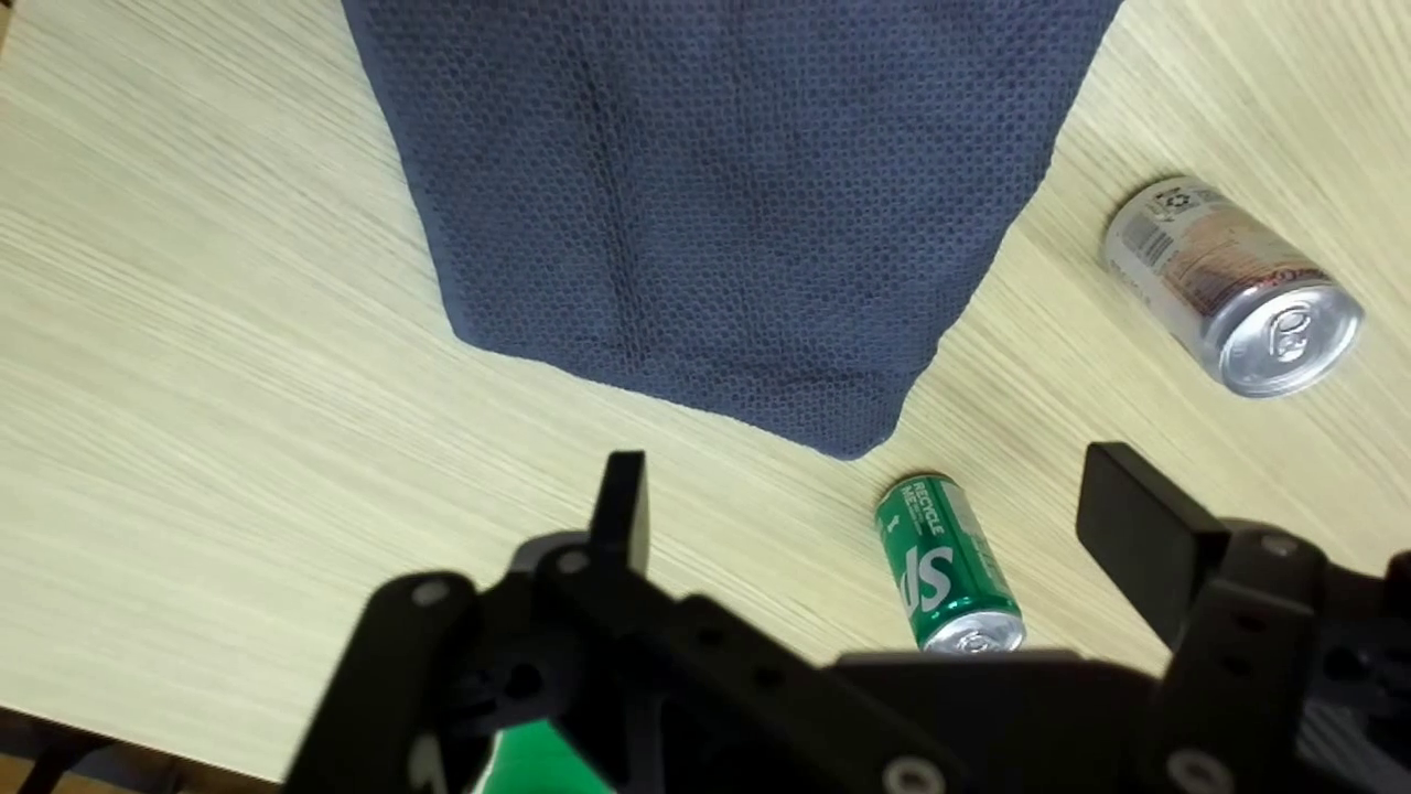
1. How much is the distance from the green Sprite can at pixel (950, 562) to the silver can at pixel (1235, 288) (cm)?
19.2cm.
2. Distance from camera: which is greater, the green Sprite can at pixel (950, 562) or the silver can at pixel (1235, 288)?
The green Sprite can.
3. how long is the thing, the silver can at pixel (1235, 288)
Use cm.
11.2cm.
